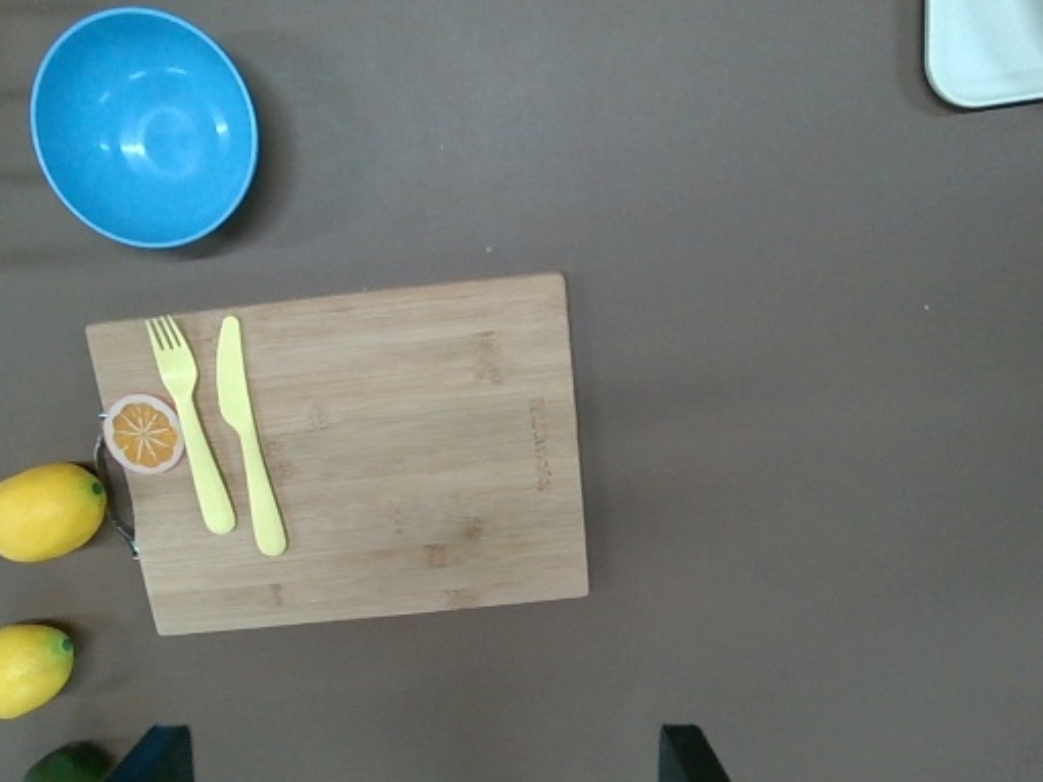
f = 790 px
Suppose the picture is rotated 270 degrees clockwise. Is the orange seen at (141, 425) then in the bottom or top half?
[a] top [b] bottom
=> b
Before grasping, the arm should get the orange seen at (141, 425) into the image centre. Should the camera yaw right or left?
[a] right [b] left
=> b
